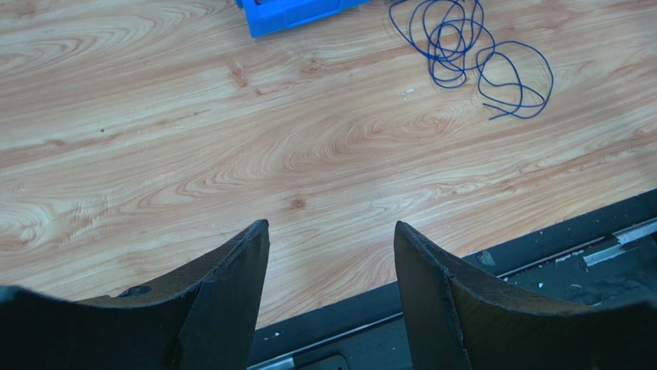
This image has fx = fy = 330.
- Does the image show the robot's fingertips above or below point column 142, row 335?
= above
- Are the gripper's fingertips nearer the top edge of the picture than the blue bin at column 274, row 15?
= no
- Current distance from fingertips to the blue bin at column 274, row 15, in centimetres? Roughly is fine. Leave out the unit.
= 30
